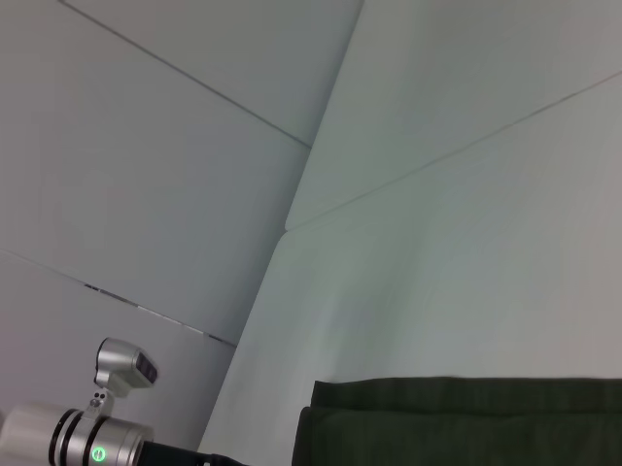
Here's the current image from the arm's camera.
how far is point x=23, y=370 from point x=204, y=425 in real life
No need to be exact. 294 millimetres
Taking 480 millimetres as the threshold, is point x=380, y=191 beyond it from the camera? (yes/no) yes
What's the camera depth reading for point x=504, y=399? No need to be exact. 394 millimetres
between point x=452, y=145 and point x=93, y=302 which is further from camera point x=93, y=302
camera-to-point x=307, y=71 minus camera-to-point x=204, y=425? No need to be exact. 155 millimetres
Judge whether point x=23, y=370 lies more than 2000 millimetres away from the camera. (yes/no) no
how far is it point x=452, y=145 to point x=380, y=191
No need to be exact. 134 millimetres
